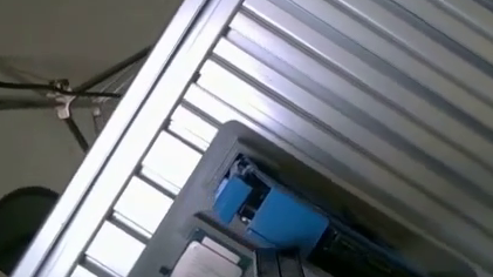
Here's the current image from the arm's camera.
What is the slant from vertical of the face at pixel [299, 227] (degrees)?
Roughly 86 deg.
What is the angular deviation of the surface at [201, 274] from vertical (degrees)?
Roughly 89 deg.
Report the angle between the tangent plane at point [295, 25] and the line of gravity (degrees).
Roughly 90 deg.
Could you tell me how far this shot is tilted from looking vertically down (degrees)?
Roughly 3 deg.
